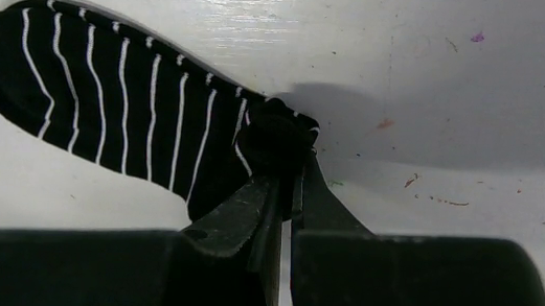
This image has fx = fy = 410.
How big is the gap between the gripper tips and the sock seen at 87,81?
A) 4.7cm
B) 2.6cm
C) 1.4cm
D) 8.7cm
D) 8.7cm
